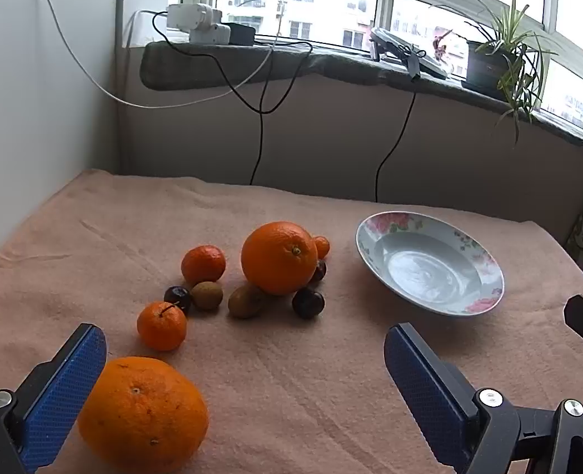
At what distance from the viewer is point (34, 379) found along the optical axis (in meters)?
0.065

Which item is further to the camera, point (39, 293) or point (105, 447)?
point (39, 293)

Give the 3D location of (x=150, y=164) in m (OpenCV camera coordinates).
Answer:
(-0.263, -0.137, 0.596)

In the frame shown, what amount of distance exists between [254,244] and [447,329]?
0.197 m

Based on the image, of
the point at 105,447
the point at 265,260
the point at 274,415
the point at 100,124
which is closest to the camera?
the point at 105,447

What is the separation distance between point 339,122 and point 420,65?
395mm

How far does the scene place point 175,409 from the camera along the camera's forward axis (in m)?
0.151

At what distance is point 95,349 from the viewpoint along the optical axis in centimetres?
9.5

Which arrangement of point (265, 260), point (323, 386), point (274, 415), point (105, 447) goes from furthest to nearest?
point (265, 260) > point (323, 386) > point (274, 415) > point (105, 447)

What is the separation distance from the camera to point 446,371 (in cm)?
8.3

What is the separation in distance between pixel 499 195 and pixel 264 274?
25.44 inches

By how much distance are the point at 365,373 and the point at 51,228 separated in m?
0.358

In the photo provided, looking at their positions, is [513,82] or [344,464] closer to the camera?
[344,464]

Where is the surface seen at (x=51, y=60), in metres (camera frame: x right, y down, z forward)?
(-0.287, -0.219, 0.302)

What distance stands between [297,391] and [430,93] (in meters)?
0.553

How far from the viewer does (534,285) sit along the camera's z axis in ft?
1.228

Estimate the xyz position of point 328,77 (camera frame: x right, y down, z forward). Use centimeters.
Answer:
(6.8, -26.6, 52.9)

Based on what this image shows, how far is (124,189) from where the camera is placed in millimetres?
420

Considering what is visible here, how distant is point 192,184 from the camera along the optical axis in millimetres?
455

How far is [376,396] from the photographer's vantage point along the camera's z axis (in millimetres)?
225

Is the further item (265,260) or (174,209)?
(174,209)

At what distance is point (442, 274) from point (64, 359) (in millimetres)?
369

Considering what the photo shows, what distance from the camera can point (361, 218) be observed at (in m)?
0.453
